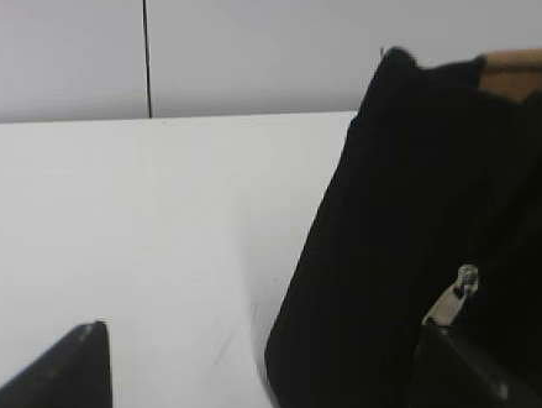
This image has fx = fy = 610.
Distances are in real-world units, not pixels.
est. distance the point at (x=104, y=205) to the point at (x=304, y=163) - 14.1 cm
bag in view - yes
